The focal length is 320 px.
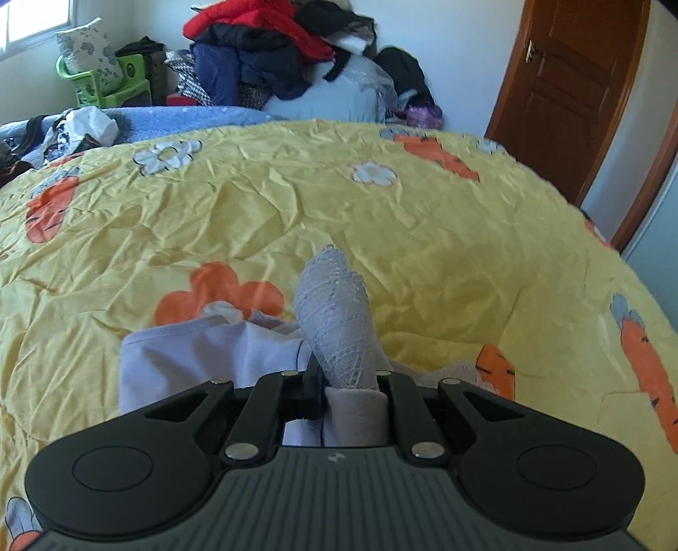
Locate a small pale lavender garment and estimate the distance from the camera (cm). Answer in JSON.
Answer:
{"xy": [203, 352], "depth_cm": 17.3}

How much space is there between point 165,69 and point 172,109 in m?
1.823

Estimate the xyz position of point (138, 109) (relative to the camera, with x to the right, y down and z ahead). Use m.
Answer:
(-0.407, -0.355, 0.487)

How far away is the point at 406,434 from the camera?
0.210 ft

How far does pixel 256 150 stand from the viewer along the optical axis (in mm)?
395

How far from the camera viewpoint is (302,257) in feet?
0.865

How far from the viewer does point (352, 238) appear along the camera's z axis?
291 millimetres

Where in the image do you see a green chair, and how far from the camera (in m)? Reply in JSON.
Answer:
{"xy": [113, 99], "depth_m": 1.134}

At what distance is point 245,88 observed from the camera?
1043 mm

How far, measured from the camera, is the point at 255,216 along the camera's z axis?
294 mm

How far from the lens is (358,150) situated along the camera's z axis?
428 millimetres

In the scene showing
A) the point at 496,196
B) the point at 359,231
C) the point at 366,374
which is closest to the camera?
the point at 366,374

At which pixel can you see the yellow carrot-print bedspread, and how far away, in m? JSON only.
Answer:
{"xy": [296, 203], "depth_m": 0.317}

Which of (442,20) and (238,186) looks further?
(442,20)

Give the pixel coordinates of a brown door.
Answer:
[580,93]

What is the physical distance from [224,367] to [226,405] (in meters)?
0.106

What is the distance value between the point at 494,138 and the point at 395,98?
0.728m

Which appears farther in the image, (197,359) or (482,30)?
(482,30)

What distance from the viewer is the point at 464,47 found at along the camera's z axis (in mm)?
1282

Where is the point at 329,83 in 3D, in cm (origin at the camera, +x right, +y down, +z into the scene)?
(-2.6, -88.0, 121.2)

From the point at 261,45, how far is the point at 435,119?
0.943 meters
